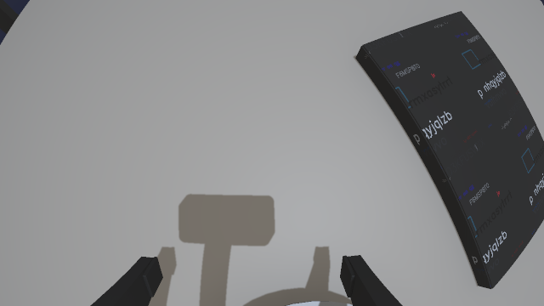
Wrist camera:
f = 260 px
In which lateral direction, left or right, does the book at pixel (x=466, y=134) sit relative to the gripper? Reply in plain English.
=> To bring the tool in line with the book at pixel (x=466, y=134), nudge it right.
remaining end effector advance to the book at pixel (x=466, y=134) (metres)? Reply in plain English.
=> The approach depth from the fingertips to the book at pixel (x=466, y=134) is about 0.049 m.
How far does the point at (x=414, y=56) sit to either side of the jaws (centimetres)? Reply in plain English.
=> Compared with the fingertips, the point at (x=414, y=56) sits off to the side by 11.4 cm right.
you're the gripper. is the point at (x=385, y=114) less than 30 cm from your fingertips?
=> Yes.
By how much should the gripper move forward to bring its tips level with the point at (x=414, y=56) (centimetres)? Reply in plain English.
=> Along the tool axis, the point at (x=414, y=56) sits beyond the tool tip by 7.6 cm.
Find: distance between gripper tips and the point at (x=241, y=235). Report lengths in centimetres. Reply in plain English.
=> Right now, the point at (x=241, y=235) is 4.1 cm from the gripper tips.
